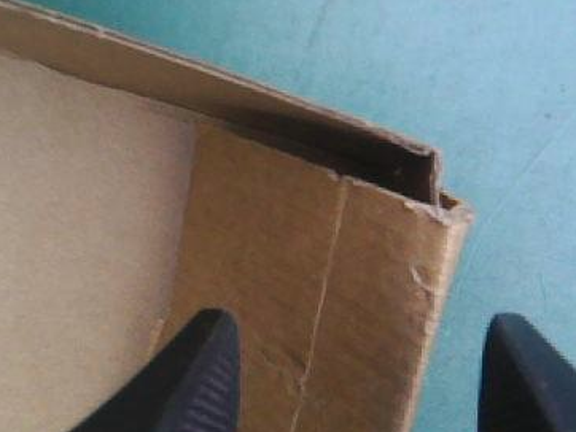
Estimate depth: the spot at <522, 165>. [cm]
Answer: 24.5 cm, roughly.
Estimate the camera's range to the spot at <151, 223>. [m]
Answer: Somewhere near 0.255 m.
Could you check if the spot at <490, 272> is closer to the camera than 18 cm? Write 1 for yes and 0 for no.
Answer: 0
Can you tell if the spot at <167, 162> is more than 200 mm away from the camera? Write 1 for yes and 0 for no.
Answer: 1
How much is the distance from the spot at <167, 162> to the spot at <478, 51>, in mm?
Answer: I get 104 mm.
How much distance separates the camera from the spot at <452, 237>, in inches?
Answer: It's roughly 5.4 in from the lens.
